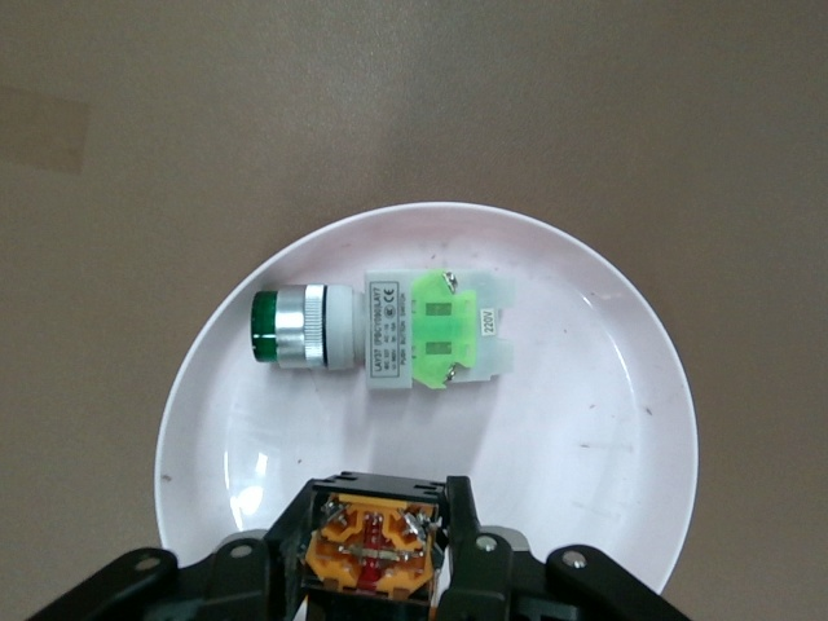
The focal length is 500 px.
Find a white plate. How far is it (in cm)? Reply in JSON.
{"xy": [573, 445], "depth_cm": 19.1}
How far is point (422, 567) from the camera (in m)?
0.127
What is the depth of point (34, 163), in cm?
16.4
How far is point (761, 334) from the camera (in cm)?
19.9
